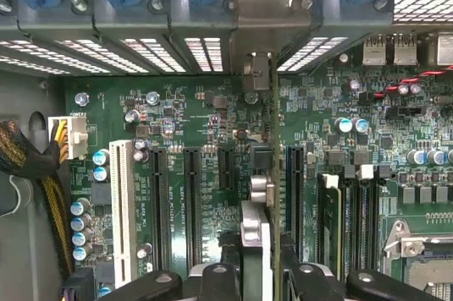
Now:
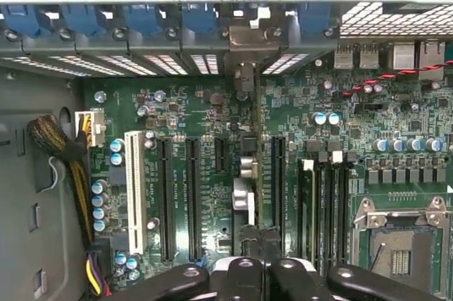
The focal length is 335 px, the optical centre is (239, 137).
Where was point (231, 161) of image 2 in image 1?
[238, 177]
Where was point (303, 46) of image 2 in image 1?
[344, 23]
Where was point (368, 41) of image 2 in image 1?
[406, 31]
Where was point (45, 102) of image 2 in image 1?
[10, 105]
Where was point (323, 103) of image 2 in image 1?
[347, 107]
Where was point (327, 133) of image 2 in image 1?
[352, 142]
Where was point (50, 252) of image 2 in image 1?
[12, 292]
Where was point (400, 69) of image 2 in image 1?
[445, 65]
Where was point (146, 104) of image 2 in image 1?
[136, 108]
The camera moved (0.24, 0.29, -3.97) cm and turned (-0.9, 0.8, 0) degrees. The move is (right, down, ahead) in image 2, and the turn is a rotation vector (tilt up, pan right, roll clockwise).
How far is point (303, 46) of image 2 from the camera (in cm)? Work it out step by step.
In image 1: (344, 23)
Lens distortion: small
Without the rotation = (344, 23) rotated by (0.9, -0.8, 0) degrees = (339, 18)
Parallax in x = 339 - 303 = 36 px
Pixels from centre = 339 - 239 = 100 px
Depth = (focal length × move right - pixels from centre × move ahead) / parallax = (335 × 0.24 - 100 × (-3.97)) / 36 = (80.4 - (-397)) / 36 = 477.4 / 36 = 13.3 cm
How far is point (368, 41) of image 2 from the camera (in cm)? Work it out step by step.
In image 1: (406, 31)
Lens distortion: small
Without the rotation = (406, 31) rotated by (0.9, -0.8, 0) degrees = (401, 26)
Parallax in x = 401 - 368 = 33 px
Pixels from centre = 401 - 239 = 162 px
Depth = (focal length × move right - pixels from centre × move ahead) / parallax = (335 × 0.24 - 162 × (-3.97)) / 33 = (80.4 - (-643.14)) / 33 = 723.54 / 33 = 21.9 cm
